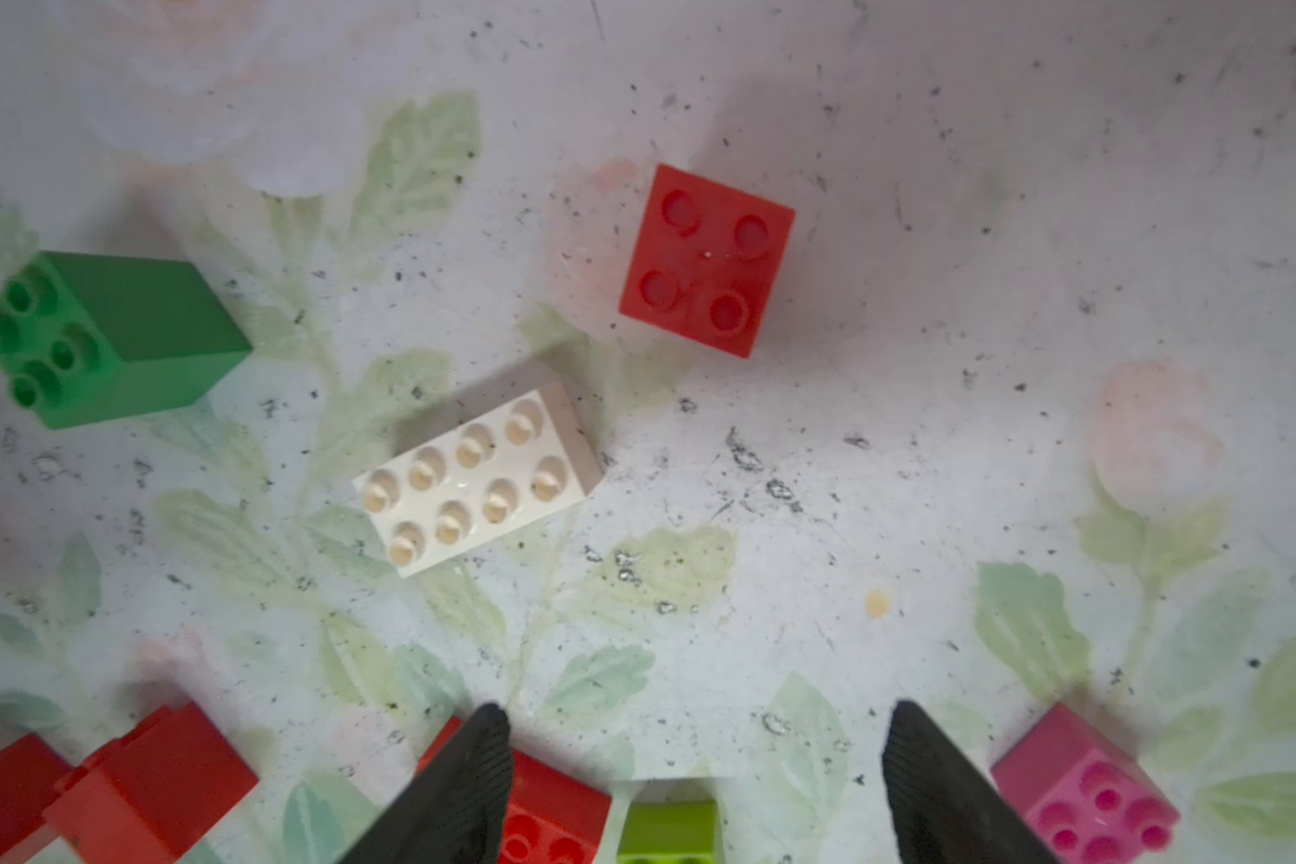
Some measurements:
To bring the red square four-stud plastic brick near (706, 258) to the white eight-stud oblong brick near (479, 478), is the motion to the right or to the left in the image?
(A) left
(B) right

A

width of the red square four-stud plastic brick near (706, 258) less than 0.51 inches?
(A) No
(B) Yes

A

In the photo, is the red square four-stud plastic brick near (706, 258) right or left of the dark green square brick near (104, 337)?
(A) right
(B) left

A

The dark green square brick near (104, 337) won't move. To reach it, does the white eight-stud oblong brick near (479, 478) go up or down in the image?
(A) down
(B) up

B

